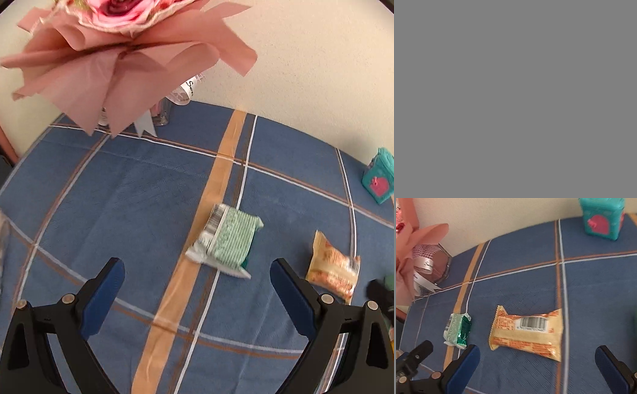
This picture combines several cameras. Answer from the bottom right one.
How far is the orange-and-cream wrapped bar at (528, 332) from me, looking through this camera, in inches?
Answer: Roughly 6.4 in.
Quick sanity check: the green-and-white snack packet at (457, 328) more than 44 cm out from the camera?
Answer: No.
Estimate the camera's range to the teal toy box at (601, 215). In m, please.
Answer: Roughly 0.177 m.
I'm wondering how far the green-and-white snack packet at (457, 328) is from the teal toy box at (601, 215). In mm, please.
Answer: Roughly 324 mm.
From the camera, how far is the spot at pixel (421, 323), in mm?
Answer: Roughly 367 mm.
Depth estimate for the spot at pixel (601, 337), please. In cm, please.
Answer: Roughly 14.6 cm.
